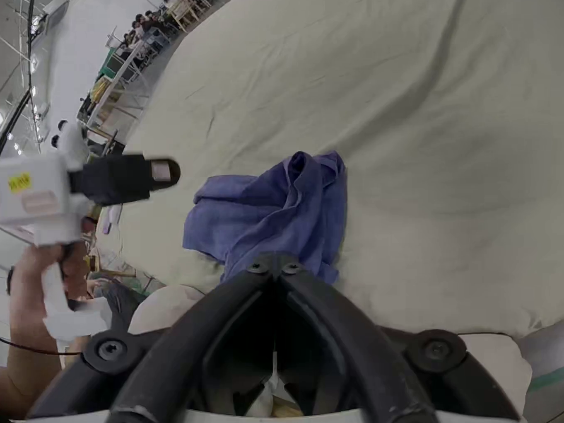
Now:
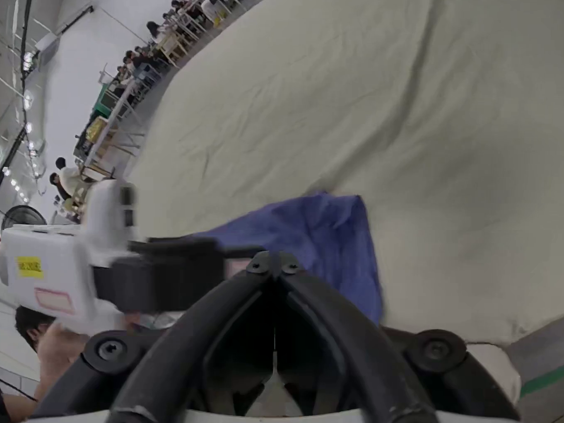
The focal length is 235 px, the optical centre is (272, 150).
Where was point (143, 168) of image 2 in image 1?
[145, 130]
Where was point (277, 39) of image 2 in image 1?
[295, 1]
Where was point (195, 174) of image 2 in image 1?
[199, 133]
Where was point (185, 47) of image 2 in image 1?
[197, 12]
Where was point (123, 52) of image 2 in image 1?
[132, 17]
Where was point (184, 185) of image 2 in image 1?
[187, 144]
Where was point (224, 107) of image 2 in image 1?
[235, 66]
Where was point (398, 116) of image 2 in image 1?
[426, 81]
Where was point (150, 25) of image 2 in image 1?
out of view
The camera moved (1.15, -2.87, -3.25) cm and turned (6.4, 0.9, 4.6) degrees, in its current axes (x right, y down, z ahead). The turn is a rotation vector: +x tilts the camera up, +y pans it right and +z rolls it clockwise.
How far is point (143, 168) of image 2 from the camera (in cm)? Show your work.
Same point in image 1: (145, 130)
Lens distortion: too large to triangulate
Estimated depth ~ 100.7 cm
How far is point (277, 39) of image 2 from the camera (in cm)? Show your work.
Same point in image 1: (295, 1)
Lens distortion: too large to triangulate
Estimated depth ~ 71.9 cm
